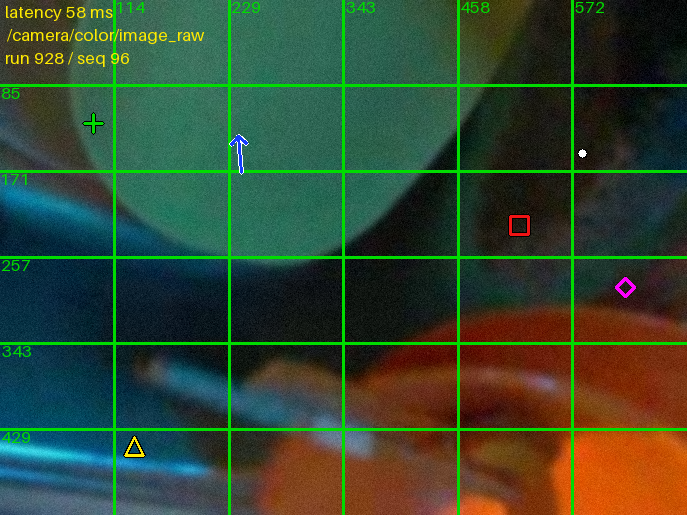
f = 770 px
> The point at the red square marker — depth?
0.090 m
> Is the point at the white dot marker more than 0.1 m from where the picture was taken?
no
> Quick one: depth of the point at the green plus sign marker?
0.290 m
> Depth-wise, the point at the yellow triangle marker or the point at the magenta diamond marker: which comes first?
the point at the magenta diamond marker
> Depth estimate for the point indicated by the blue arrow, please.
0.335 m
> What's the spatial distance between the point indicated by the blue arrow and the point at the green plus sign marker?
0.067 m
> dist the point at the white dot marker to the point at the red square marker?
0.017 m
